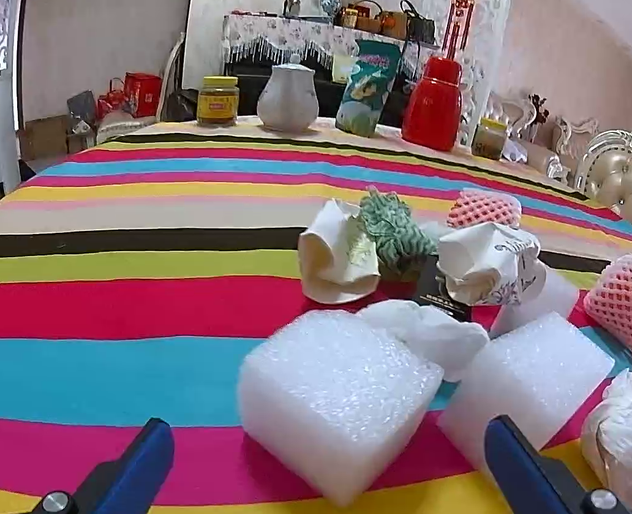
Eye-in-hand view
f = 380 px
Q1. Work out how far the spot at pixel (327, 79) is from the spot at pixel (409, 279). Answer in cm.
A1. 243 centimeters.

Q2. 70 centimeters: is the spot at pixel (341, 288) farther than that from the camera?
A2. No.

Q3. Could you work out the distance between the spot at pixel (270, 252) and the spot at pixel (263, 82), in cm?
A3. 213 centimeters.

